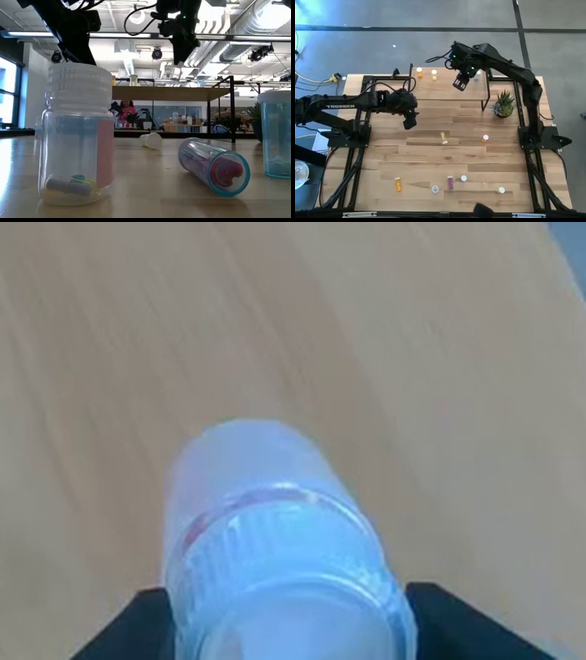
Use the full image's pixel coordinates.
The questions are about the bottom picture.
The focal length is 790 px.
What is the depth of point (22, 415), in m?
0.178
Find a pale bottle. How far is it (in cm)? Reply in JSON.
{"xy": [261, 595], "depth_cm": 9.3}
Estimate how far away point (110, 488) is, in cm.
18.2
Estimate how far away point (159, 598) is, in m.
0.102
